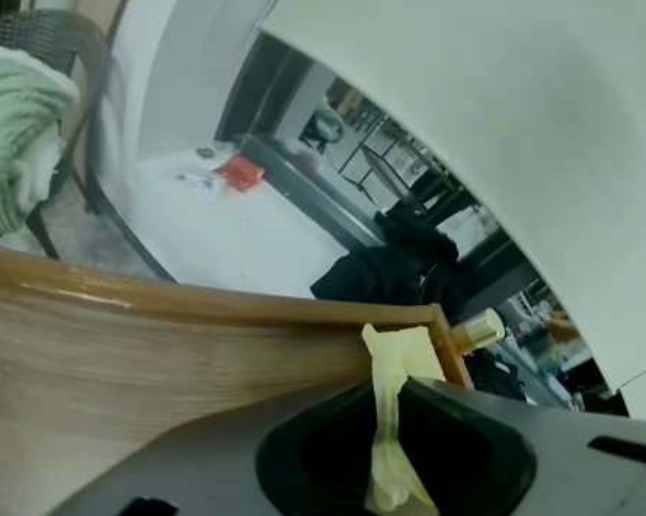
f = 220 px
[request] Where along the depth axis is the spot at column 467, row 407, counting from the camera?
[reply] Depth: 52 mm.
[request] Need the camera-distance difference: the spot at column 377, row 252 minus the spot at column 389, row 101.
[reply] About 158 mm further away.
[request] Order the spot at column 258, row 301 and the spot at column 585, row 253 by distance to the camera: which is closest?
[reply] Pretty sure it's the spot at column 258, row 301.
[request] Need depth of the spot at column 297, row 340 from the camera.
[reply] It's about 106 mm away.
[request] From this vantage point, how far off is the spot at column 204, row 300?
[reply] Its depth is about 87 mm.
